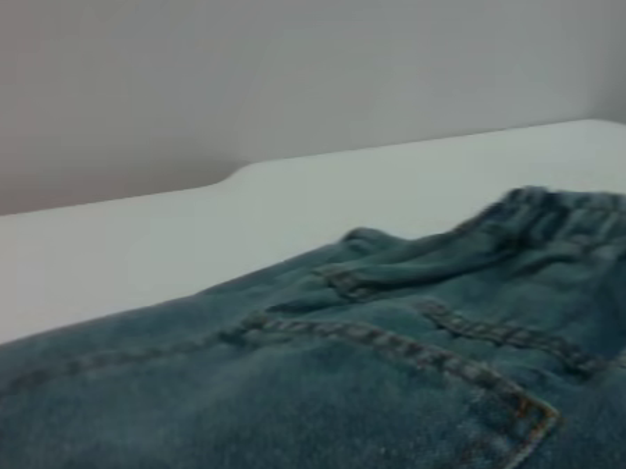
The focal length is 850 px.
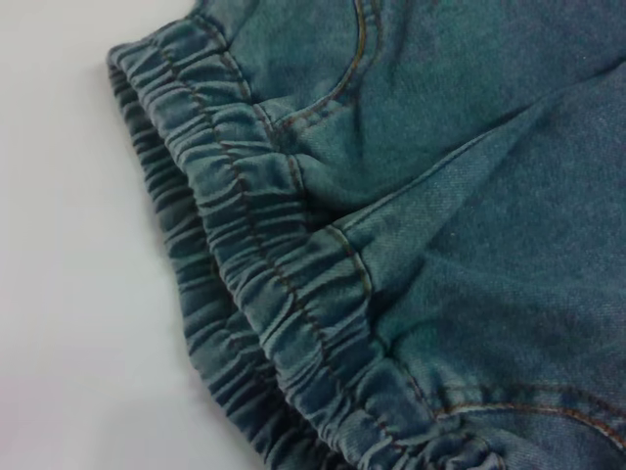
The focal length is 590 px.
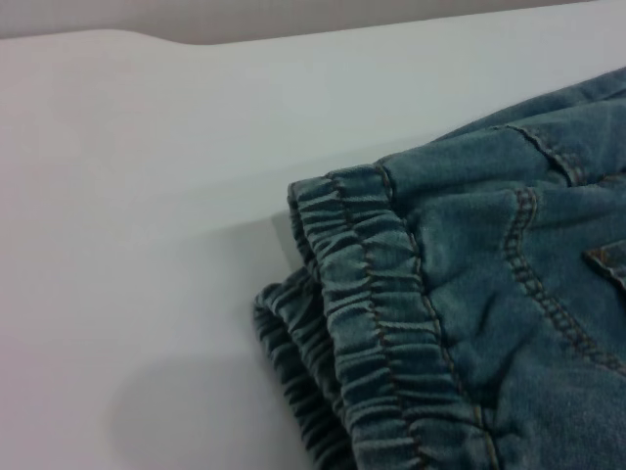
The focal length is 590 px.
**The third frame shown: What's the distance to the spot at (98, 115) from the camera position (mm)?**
approx. 306 millimeters

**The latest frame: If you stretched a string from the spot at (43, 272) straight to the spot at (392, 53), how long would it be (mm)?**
approx. 234 millimeters

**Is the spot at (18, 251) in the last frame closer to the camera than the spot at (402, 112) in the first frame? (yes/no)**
yes

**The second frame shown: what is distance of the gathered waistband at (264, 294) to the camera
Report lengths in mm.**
approx. 212 millimeters

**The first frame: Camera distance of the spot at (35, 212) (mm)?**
approx. 415 millimeters

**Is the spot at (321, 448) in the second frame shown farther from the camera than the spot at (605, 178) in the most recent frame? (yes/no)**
no

